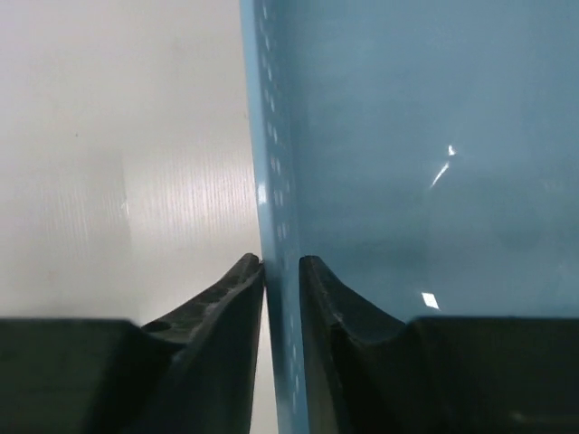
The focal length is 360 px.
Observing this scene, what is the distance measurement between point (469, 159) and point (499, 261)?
71mm

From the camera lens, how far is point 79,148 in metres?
0.298

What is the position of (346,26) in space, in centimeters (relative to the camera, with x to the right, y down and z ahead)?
(3.9, -12.5, 23.1)

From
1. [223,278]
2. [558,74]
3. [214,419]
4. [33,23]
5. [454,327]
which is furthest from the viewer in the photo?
[33,23]

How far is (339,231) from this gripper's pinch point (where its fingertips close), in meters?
0.096

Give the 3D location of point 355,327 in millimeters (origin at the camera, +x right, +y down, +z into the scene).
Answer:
(14, 22, 71)

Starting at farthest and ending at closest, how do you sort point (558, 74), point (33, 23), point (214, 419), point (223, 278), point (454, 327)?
point (33, 23)
point (558, 74)
point (223, 278)
point (214, 419)
point (454, 327)

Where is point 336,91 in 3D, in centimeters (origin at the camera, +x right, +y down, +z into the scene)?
(3.2, -8.4, 23.7)

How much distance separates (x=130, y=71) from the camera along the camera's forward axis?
288 millimetres

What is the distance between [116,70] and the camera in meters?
0.287

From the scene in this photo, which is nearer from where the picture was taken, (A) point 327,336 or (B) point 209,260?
(A) point 327,336

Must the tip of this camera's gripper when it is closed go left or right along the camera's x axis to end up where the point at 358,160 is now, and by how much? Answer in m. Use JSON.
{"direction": "right", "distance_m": 0.050}

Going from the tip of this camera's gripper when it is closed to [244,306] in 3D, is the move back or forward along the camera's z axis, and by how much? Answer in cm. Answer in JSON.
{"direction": "back", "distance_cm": 6.2}

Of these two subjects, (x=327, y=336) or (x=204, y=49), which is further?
(x=204, y=49)

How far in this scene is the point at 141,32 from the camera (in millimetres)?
284

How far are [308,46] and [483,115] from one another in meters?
0.123

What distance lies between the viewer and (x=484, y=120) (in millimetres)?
229

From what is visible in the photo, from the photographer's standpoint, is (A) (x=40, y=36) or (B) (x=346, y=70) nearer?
(B) (x=346, y=70)

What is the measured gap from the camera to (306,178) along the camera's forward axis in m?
0.238

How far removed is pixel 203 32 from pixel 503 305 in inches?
12.04

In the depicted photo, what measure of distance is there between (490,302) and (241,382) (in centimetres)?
21.2

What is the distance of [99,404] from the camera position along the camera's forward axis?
0.093ft

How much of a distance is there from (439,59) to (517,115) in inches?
2.45

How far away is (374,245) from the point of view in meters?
0.236

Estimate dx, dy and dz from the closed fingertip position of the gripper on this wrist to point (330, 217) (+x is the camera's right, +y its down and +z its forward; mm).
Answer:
(31, -19, 89)

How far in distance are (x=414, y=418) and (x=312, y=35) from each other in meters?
0.243

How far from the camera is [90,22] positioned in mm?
284
